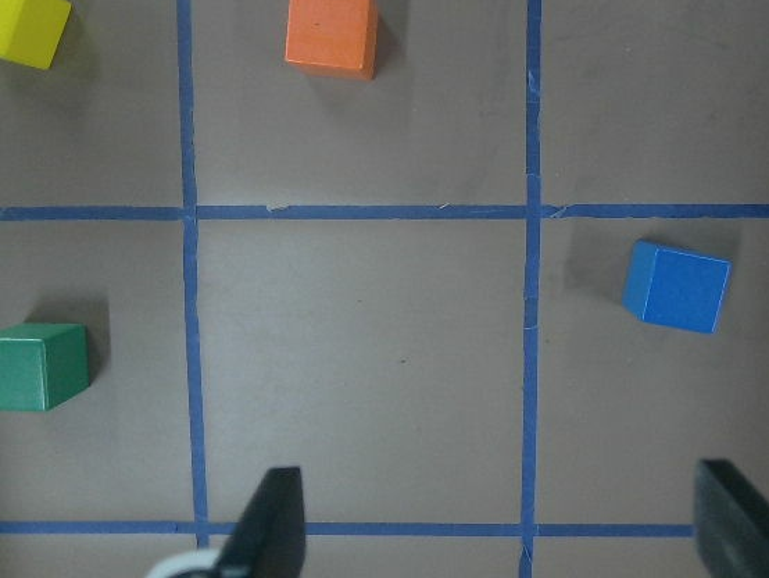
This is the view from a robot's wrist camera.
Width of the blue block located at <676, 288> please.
roughly 6.4 centimeters
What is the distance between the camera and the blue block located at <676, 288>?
I'd say 41.5 centimeters.
